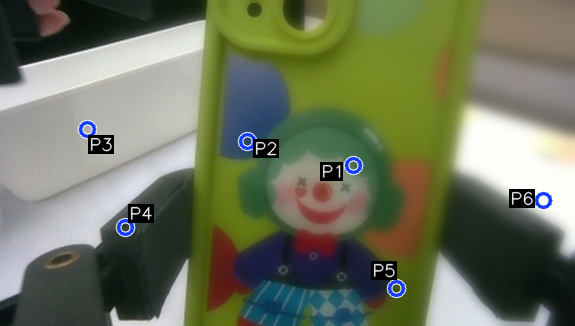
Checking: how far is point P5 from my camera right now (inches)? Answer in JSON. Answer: {"result_in": 3.4}
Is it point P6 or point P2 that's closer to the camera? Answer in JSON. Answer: {"result": "point P2"}
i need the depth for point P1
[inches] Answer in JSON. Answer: {"result_in": 3.1}
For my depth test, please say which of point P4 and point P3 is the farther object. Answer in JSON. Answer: {"result": "point P3"}
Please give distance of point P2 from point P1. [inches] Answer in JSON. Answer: {"result_in": 1.1}
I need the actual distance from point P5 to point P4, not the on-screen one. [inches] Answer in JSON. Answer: {"result_in": 2.9}
